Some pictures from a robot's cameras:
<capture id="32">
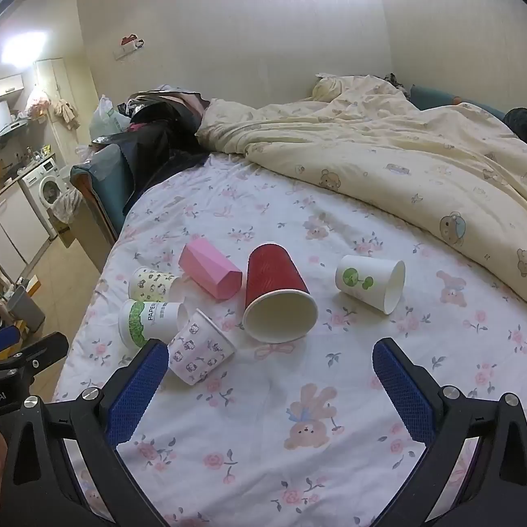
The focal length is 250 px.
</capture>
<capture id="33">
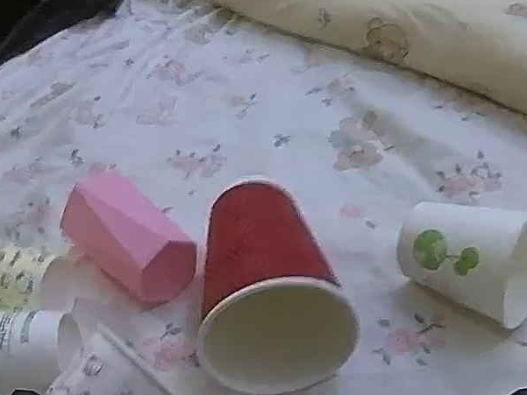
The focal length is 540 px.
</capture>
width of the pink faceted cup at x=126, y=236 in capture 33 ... 6 cm
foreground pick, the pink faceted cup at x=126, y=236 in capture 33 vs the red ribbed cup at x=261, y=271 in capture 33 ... the red ribbed cup
